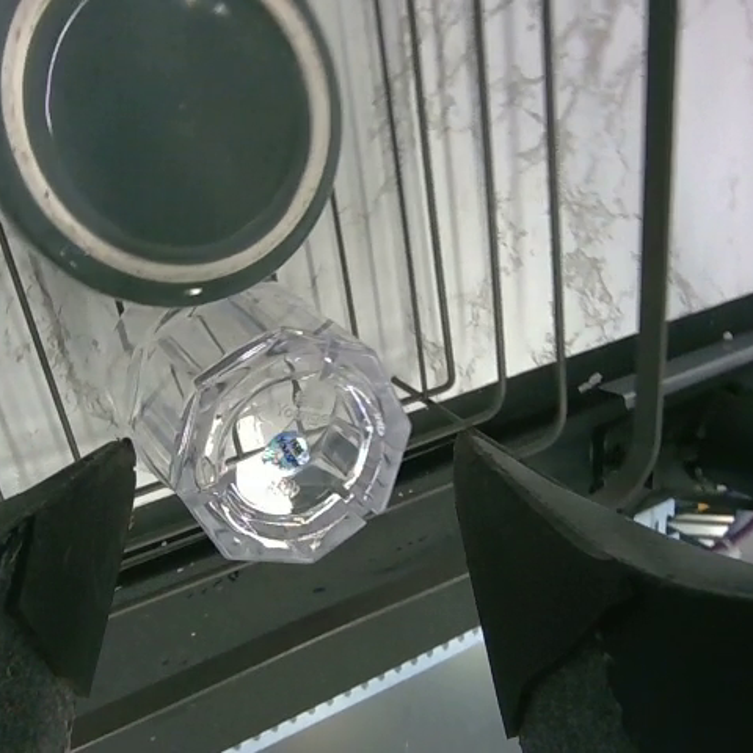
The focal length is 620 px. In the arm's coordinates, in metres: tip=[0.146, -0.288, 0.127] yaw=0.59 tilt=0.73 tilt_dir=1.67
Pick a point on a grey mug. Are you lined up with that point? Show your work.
Grey mug: at (157, 132)
Spot straight below the gripper: (274, 439)
Offset right in the image ≈ -0.026 m
Offset up in the image ≈ 0.074 m
Image right, in the arm's axes = (cos(yaw), sin(yaw)) = (cos(0.59), sin(0.59)) = (0.831, 0.556)
Image up, in the arm's axes = (-sin(yaw), cos(yaw)) = (-0.556, 0.831)
Move = offset right × image right + offset up × image up = -0.026 × (0.831, 0.556) + 0.074 × (-0.556, 0.831) = (-0.063, 0.047) m
New position = tip + move = (0.146, -0.288) + (-0.063, 0.047) = (0.083, -0.241) m
Distance to move = √((-0.063)² + 0.047²) = 0.079 m
Lined up (within 0.02 m)? 0.079 ≥ 0.02, so no
